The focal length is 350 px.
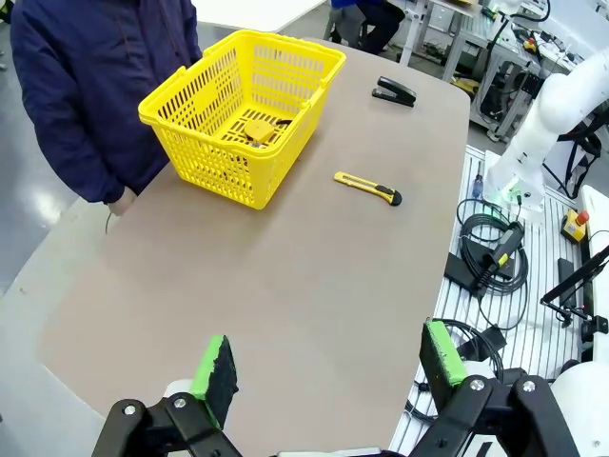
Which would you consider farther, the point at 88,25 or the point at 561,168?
the point at 561,168

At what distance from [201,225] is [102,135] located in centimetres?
35.3

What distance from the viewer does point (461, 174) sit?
0.75 meters

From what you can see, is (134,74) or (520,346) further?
(520,346)

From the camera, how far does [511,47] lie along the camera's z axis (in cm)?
166.2

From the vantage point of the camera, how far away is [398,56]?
2702mm

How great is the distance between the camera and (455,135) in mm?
826

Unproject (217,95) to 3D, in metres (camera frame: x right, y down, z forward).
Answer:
(-0.181, -0.289, 0.680)

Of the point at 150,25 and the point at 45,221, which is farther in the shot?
the point at 45,221

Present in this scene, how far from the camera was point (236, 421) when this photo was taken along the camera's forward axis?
0.44 meters

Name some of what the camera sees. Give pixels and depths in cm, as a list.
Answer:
- basket [243,105]: 78.2 cm
- small yellow tape measure [257,129]: 72.1 cm

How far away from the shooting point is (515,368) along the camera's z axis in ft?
2.00

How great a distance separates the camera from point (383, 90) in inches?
34.35

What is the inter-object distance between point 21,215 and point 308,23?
286.3 cm

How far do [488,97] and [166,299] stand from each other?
253.0 cm

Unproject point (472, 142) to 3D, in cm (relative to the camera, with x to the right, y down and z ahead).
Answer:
(120.7, -63.5, 219.6)

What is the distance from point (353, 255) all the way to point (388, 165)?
0.25 meters

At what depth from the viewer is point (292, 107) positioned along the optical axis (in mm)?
760
